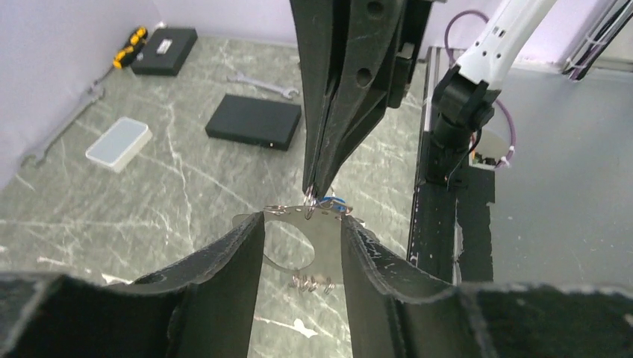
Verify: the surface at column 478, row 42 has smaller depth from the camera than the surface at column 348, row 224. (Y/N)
N

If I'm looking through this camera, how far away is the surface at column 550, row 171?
54.6cm

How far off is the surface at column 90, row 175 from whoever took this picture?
57.5cm

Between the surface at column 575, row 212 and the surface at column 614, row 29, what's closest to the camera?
The surface at column 575, row 212

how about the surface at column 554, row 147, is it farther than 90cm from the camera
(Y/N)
N

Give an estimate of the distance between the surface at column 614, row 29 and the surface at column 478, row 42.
37.3cm

